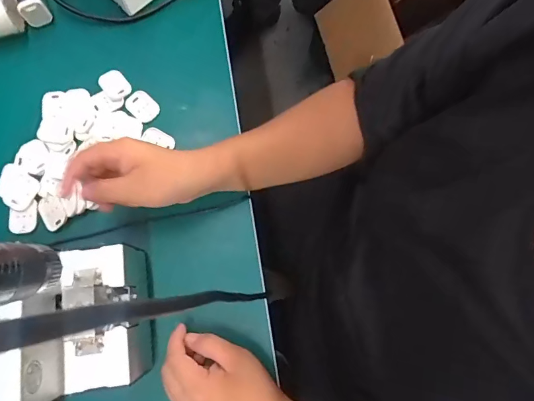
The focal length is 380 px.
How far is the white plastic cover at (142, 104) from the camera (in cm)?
47.6
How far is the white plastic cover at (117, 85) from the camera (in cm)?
47.7
